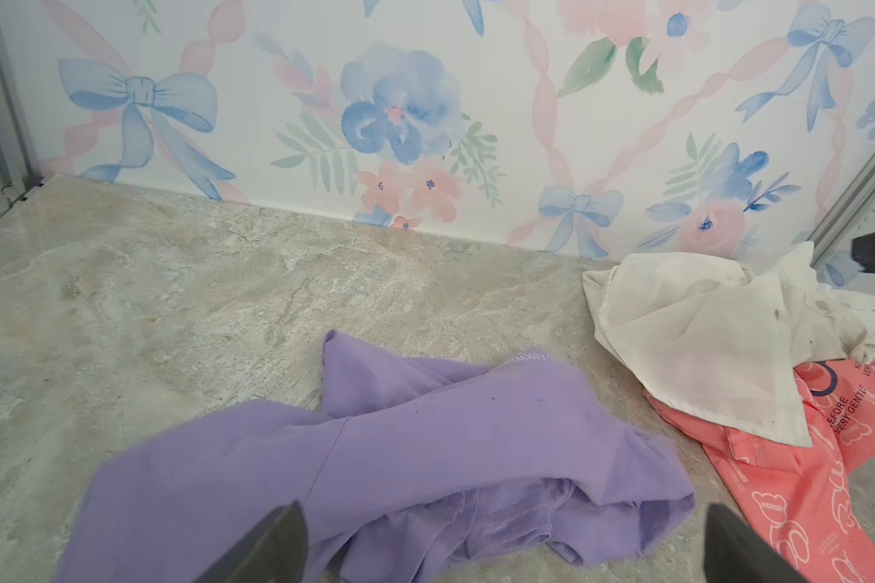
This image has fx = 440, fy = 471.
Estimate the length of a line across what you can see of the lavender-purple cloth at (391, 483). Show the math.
True size ~ 43.1 cm
Edge pixels: (82, 503), (682, 465)
Size in pixels = sqrt((682 - 82)**2 + (503 - 465)**2) = 601 px
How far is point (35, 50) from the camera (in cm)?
44.0
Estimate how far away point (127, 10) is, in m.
0.44
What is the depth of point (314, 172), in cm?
57.0
